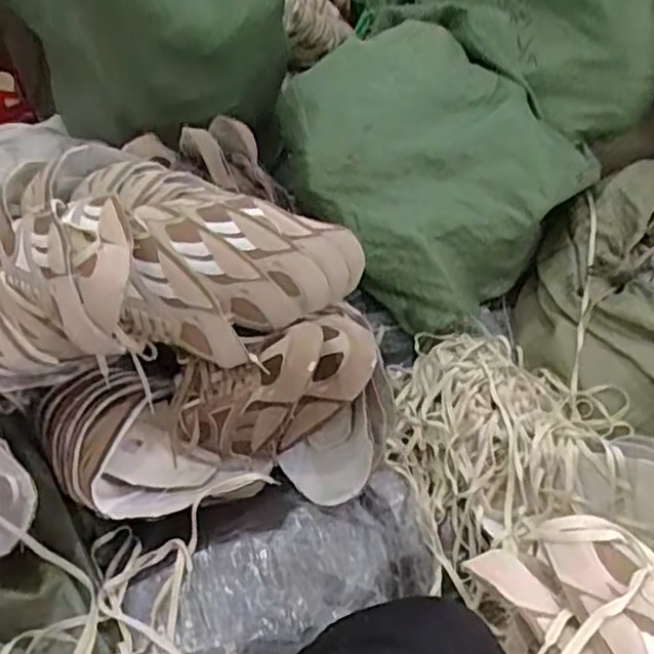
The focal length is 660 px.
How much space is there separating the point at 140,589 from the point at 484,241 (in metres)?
0.70

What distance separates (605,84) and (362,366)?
2.939 feet

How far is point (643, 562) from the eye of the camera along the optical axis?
0.48 m

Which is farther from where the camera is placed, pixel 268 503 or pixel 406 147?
pixel 406 147

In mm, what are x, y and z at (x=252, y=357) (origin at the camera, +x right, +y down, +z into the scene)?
(-81, 33, 725)

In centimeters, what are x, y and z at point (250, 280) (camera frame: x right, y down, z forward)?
(-8.3, -5.1, 72.0)

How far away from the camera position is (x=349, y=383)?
29.34 inches

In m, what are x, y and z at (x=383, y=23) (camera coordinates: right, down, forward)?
(0.109, -0.580, 1.267)

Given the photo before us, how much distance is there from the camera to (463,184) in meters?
1.07

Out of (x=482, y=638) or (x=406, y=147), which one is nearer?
(x=482, y=638)

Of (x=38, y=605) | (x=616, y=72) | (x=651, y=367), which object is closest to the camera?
(x=38, y=605)

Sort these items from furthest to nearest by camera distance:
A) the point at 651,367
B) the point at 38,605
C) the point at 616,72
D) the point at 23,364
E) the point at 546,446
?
the point at 616,72, the point at 651,367, the point at 546,446, the point at 23,364, the point at 38,605

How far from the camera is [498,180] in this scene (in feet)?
3.51

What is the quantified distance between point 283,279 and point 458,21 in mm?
792

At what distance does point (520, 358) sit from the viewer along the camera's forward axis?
3.547 feet

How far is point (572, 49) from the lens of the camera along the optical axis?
127.4 cm

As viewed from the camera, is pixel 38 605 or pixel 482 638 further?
pixel 38 605

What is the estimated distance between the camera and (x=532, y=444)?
816 mm

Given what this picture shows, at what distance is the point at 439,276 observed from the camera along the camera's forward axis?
1020mm

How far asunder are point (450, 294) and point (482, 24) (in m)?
0.60

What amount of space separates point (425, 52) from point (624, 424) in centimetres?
68.5

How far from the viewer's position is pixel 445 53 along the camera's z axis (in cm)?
112.9

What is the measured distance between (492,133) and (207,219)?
0.57 metres
